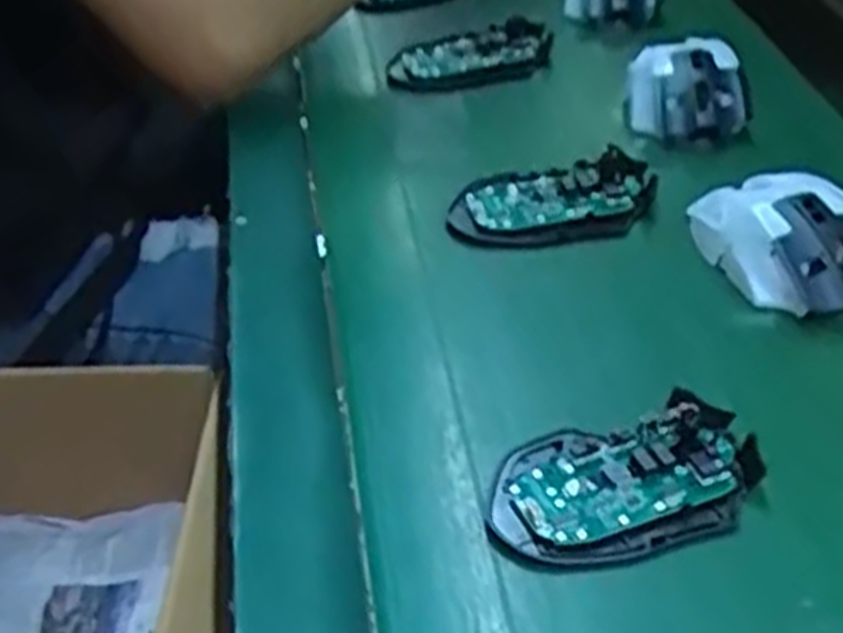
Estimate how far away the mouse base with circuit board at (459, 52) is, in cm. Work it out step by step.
Edge pixels: (386, 80), (552, 38)
Actual size ≈ 11.9 cm
Size in pixels = sqrt((552 - 386)^2 + (80 - 38)^2) = 171 px
Focal length ≈ 1040 px
Distance = focal length * actual size / size in pixels = 1040 * 11.9 / 171 = 72.4 cm
